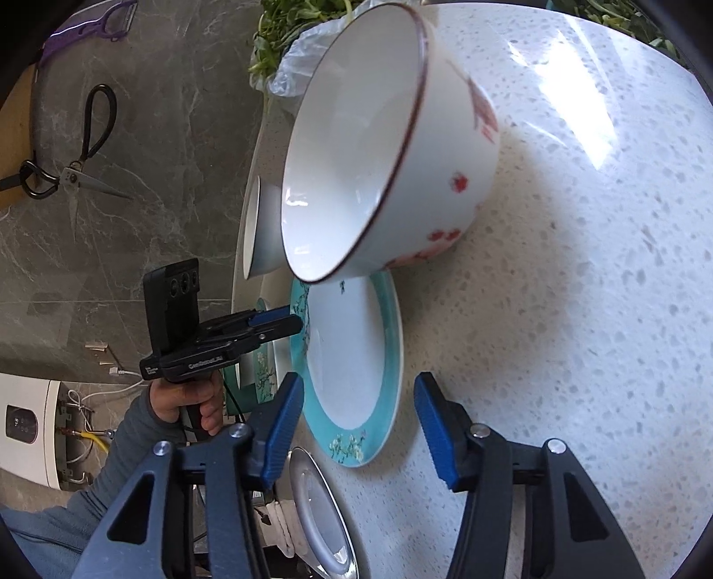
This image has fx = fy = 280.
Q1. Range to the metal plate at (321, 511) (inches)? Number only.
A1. 10.4

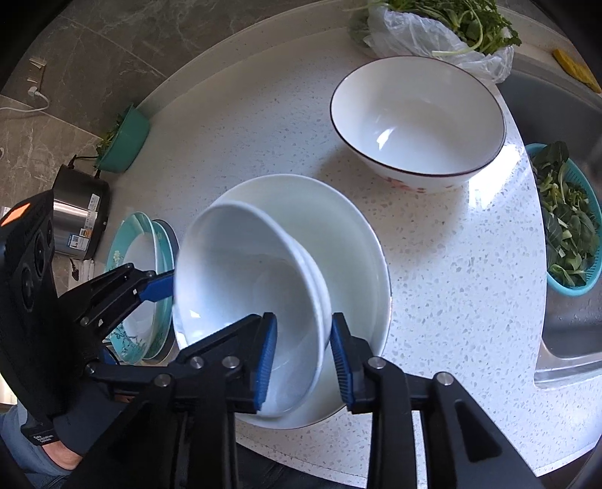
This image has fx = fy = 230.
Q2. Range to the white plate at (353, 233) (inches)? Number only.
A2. 4.3

